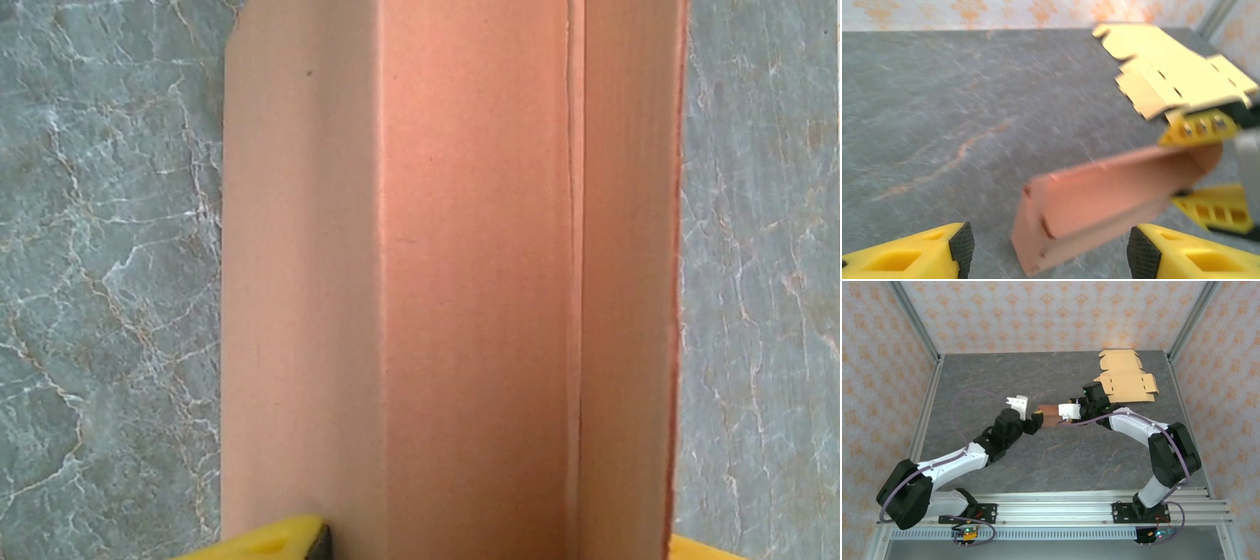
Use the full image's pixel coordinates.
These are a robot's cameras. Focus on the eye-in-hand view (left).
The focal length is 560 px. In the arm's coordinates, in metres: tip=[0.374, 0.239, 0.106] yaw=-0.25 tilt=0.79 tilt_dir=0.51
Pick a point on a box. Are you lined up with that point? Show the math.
Box: pixel (455, 314)
Where the gripper would land if lowered vertically: (463, 545)
Offset right in the picture ≈ -0.013 m
Offset up in the picture ≈ 0.037 m
Picture right, in the arm's axes = (cos(yaw), sin(yaw)) = (cos(-0.25), sin(-0.25)) = (0.969, -0.247)
Picture up, in the arm's axes = (-sin(yaw), cos(yaw)) = (0.247, 0.969)
Move = offset right × picture right + offset up × picture up = -0.013 × (0.969, -0.247) + 0.037 × (0.247, 0.969) = (-0.003, 0.039) m
Target = tip + move = (0.374, 0.239) + (-0.003, 0.039) = (0.371, 0.278) m
Distance to move = √((-0.003)² + 0.039²) = 0.039 m
Lined up (within 0.02 m)? 0.039 ≥ 0.02, so no
